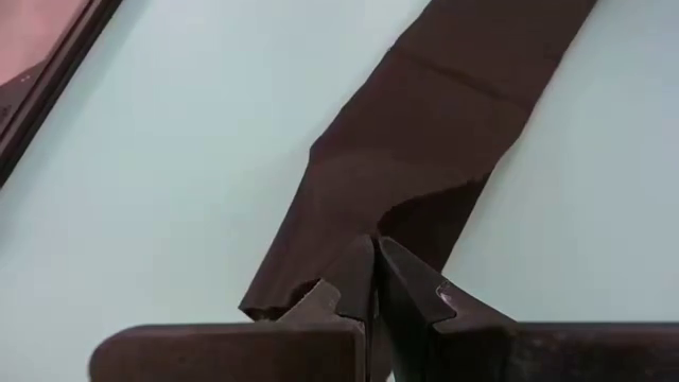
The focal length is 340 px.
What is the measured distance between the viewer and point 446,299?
6.6 cm

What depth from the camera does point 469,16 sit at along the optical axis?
30.3cm

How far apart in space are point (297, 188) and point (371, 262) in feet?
0.655

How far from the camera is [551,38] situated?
0.956 ft

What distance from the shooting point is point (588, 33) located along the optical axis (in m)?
0.295

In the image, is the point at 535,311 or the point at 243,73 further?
the point at 243,73

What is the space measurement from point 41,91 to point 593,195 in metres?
0.501

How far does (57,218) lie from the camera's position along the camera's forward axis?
0.978ft

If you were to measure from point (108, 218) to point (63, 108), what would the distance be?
0.443 ft

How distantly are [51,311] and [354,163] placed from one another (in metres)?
0.270

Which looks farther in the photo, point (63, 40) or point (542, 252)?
point (63, 40)

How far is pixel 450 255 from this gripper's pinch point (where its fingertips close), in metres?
0.161

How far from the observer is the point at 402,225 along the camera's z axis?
253mm

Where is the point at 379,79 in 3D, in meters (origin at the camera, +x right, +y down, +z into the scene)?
(0.032, -0.099, 0.297)

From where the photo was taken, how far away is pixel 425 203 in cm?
25.7

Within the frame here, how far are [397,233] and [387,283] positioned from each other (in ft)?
0.553

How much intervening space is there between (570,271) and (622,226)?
52mm

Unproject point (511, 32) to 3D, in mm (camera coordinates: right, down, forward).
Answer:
(147, -140, 296)

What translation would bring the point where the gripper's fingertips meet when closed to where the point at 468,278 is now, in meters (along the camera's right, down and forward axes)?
(0.080, 0.042, 0.135)

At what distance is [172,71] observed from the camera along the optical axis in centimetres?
33.2

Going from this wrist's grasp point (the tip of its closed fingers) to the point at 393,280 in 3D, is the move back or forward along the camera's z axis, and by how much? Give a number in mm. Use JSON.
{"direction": "back", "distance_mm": 29}

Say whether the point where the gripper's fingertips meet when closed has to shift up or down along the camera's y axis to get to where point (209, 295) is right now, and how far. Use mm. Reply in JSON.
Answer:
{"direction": "down", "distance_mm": 59}

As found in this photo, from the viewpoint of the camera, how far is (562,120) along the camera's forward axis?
0.897 ft

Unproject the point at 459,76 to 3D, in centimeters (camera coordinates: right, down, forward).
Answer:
(9.9, -9.8, 28.8)
